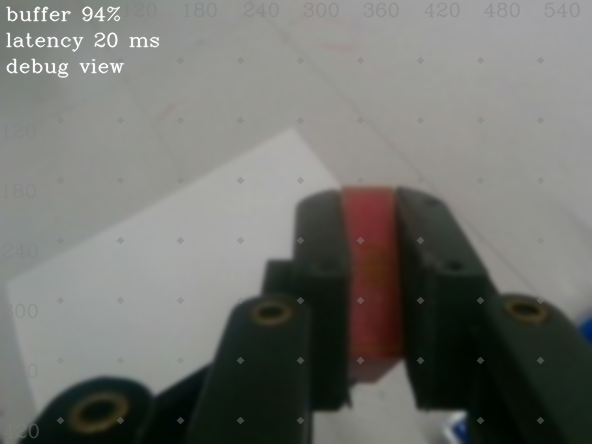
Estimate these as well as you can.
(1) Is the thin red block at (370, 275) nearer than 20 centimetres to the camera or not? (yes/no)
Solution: yes
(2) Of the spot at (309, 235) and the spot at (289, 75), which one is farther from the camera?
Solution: the spot at (289, 75)
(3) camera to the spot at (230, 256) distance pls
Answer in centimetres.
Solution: around 21.8 centimetres
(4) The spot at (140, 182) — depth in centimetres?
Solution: around 25.2 centimetres
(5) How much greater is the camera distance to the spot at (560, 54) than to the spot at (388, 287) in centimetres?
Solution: around 15.7 centimetres
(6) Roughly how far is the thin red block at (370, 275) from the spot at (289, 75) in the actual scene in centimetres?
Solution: around 20.1 centimetres
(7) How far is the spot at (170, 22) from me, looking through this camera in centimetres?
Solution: around 31.8 centimetres
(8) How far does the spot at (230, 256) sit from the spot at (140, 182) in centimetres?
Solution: around 6.9 centimetres
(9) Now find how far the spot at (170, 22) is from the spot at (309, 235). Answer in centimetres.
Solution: around 27.2 centimetres
